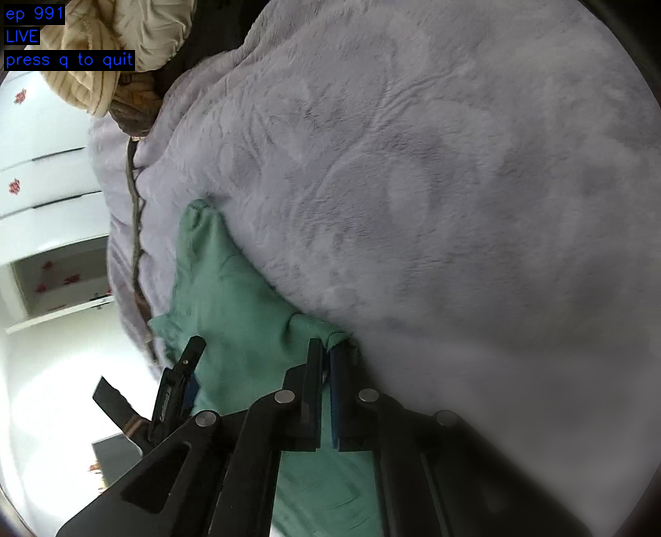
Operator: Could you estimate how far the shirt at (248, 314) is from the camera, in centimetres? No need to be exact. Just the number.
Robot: 15
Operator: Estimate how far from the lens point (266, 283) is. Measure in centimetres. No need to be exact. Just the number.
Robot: 15
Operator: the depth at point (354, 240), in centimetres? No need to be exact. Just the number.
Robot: 10
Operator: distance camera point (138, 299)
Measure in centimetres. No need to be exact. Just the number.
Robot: 57
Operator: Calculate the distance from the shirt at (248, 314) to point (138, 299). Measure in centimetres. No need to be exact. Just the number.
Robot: 63
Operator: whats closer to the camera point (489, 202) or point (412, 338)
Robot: point (489, 202)
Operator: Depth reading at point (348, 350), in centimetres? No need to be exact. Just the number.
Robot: 11
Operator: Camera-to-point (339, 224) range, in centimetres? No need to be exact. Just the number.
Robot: 11
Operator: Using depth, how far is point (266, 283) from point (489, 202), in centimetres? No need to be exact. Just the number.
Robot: 13
